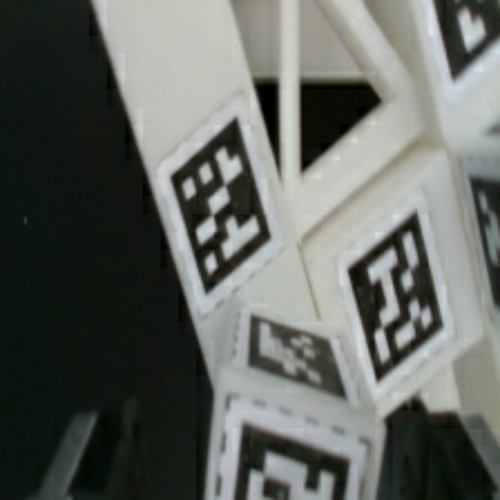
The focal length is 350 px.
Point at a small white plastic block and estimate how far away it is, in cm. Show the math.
Location: (266, 440)
Edge pixels: (213, 433), (380, 449)
Size in the image = √((380 − 213)² + (449 − 433)²) = 168 px
Actual size ≈ 3.1 cm
Distance = focal length × actual size ÷ size in the image = 350 × 3.1 ÷ 168 = 6.5 cm
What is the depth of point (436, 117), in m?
0.095
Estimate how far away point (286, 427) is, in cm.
6.5
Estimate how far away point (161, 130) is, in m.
0.092
